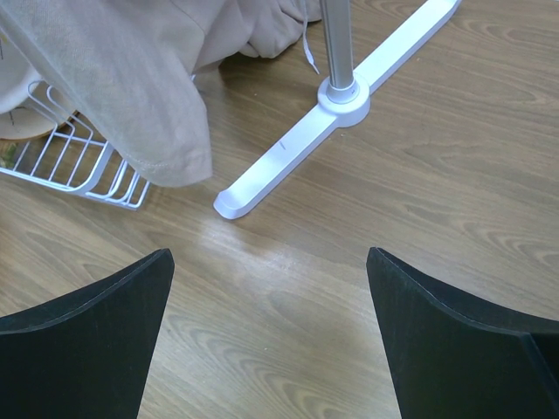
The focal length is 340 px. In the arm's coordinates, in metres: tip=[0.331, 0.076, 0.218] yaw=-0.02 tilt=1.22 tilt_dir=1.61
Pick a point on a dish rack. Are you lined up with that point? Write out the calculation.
Dish rack: at (72, 161)
Where the gripper would land if it went straight down: (312, 300)
Error right in the image ~ -0.299 m
Error up in the image ~ 0.180 m
Image right, in the arm's axes = (cos(yaw), sin(yaw)) = (cos(-0.02), sin(-0.02)) = (1.000, -0.020)
Image up, in the arm's axes = (-sin(yaw), cos(yaw)) = (0.020, 1.000)
Move = error right * image right + error up * image up = -0.299 * (1.000, -0.020) + 0.180 * (0.020, 1.000) = (-0.295, 0.186) m
Target = tip + move = (0.331, 0.076) + (-0.295, 0.186) = (0.036, 0.262) m
Length of the move = sqrt((-0.295)**2 + 0.186**2) = 0.349 m
Lined up (within 0.02 m)? 0.349 >= 0.02, so no
